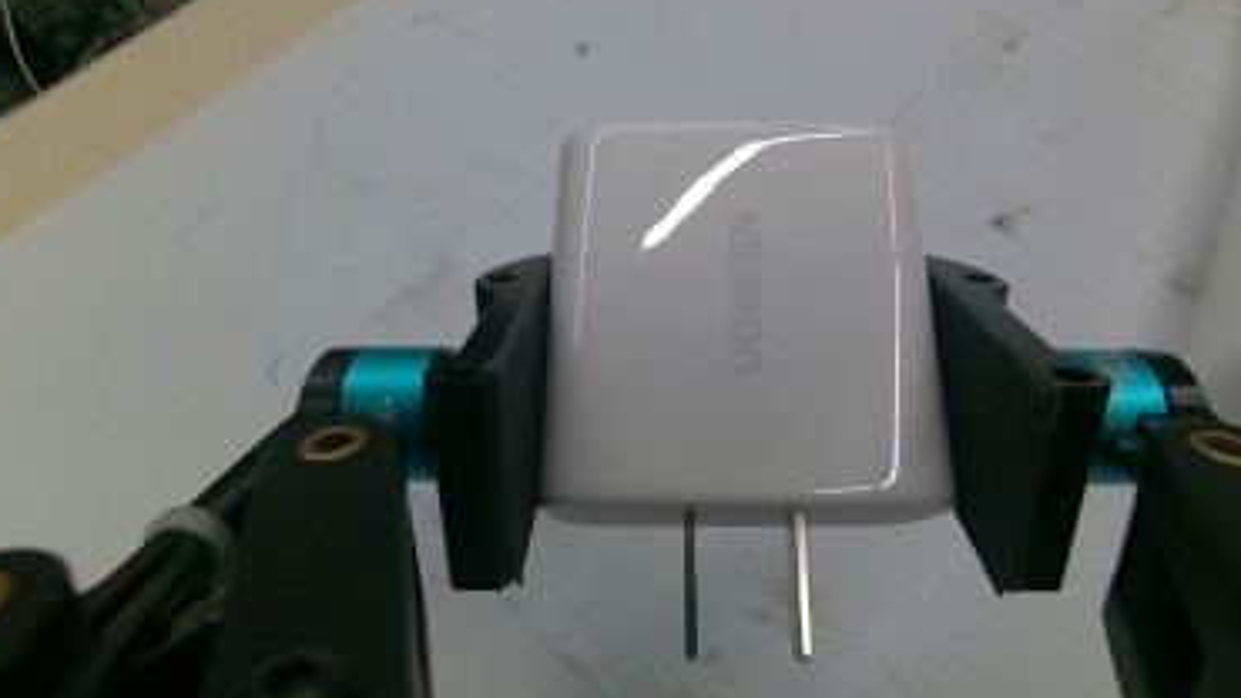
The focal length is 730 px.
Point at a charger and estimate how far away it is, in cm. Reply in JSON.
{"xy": [742, 407], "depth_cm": 8.9}
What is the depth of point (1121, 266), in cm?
20.7
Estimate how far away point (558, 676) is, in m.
0.17
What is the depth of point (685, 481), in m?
0.09
